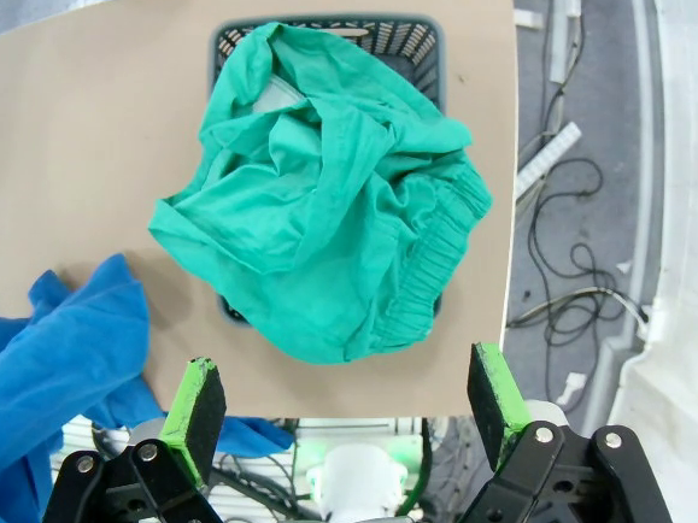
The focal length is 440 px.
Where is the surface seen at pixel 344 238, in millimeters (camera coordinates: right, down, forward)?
(-3, -17, 313)

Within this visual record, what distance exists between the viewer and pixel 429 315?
0.356m

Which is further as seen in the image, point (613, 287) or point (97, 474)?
point (613, 287)

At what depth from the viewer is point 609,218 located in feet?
4.716

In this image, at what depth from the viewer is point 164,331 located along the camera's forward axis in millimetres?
563

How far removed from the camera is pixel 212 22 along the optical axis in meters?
0.475

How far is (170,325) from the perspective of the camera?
56.2 cm

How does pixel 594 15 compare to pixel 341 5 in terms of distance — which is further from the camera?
pixel 594 15

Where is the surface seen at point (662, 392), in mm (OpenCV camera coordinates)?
(1081, 448, 1195)

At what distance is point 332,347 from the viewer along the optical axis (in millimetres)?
370

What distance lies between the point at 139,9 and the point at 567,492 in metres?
0.637

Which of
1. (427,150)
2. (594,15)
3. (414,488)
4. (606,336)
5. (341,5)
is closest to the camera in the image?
(427,150)

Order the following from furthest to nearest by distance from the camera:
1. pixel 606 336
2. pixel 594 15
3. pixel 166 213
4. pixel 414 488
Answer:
1. pixel 606 336
2. pixel 594 15
3. pixel 414 488
4. pixel 166 213

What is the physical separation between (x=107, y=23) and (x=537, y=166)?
1326 millimetres

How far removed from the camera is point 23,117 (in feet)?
1.615

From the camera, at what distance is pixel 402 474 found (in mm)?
729

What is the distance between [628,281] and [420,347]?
1.355 m

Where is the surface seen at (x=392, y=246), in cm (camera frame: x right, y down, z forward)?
(2.9, -1.0, 29.8)

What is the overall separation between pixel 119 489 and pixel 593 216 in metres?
1.672

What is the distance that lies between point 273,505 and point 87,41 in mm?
845

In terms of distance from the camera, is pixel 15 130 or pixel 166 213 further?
pixel 15 130

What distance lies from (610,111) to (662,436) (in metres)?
1.181

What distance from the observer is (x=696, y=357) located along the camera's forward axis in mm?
1124
